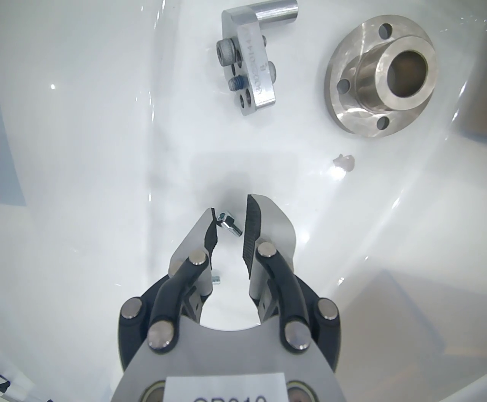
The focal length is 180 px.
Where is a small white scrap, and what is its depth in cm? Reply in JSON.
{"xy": [345, 161], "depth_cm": 12.1}
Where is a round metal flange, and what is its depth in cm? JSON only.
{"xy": [381, 75], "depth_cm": 8.4}
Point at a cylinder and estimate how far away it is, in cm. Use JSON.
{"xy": [250, 65], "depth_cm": 7.7}
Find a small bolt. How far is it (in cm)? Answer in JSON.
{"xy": [230, 226], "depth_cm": 14.5}
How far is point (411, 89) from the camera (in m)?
0.089
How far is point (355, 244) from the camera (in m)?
0.148
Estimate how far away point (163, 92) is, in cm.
11.2
